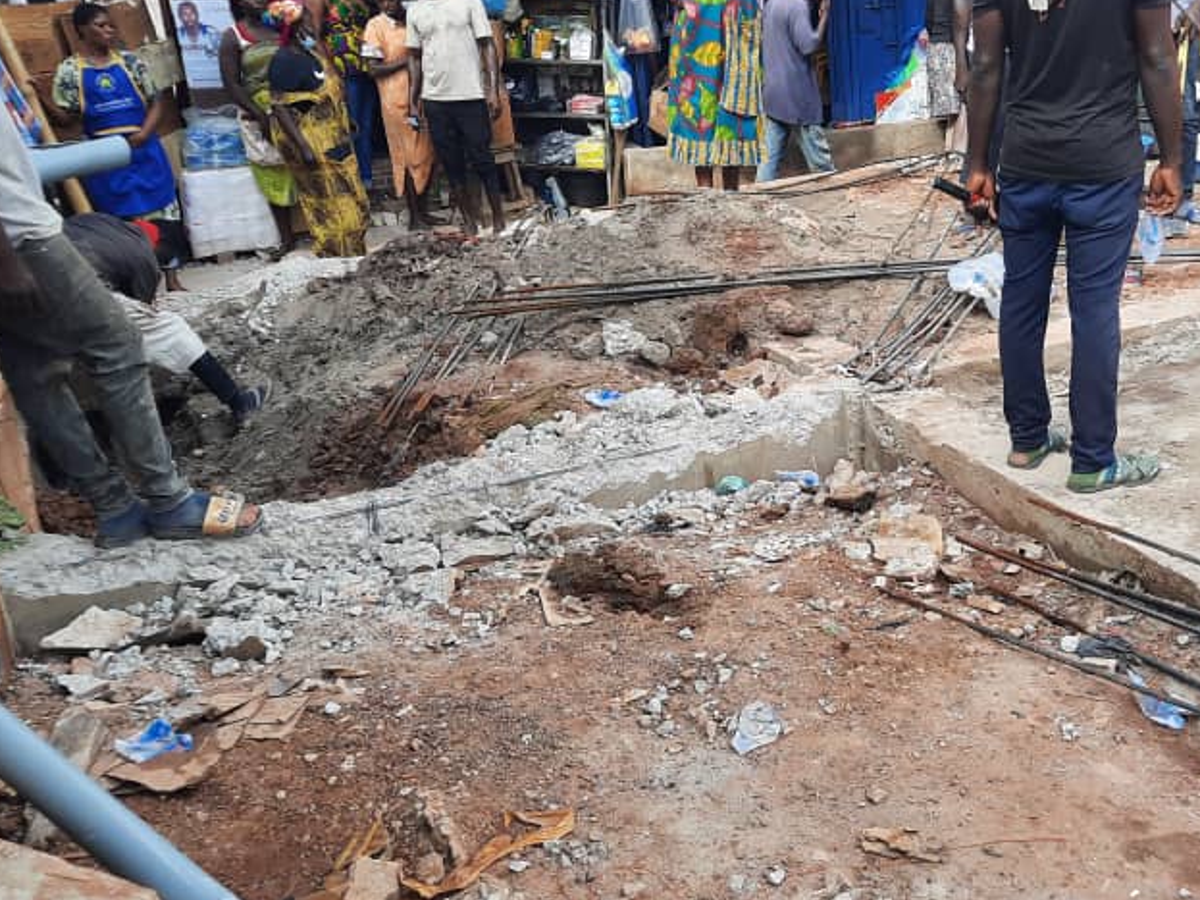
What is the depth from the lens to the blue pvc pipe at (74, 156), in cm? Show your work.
Opposite edges: (34, 167), (131, 148)
Actual span across the line of sight: about 38.4 cm
Span in the image = sqrt((131 - 34)^2 + (167 - 148)^2) = 99 px
Focal length: about 1290 px
Distance = focal length * actual span / span in the image = 1290 * 38.4 / 99 = 500.4 cm
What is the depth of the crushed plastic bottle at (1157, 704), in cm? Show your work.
Opposite edges: (1126, 675), (1188, 723)
Actual span across the line of sight: about 20.3 cm
Span in the image = sqrt((1188 - 1126)^2 + (723 - 675)^2) = 78 px
Distance = focal length * actual span / span in the image = 1290 * 20.3 / 78 = 335.7 cm
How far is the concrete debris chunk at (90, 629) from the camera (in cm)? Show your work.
Opposite edges: (46, 635), (138, 635)
Actual span across the line of sight: about 28.3 cm
Span in the image = 138 - 46 = 92 px
Distance = focal length * actual span / span in the image = 1290 * 28.3 / 92 = 396.8 cm
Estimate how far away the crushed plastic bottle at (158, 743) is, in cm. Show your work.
Opposite edges: (115, 752), (189, 733)
Actual span across the line of sight: about 19.9 cm
Span in the image = sqrt((189 - 115)^2 + (752 - 733)^2) = 76 px
Distance = focal length * actual span / span in the image = 1290 * 19.9 / 76 = 337.8 cm
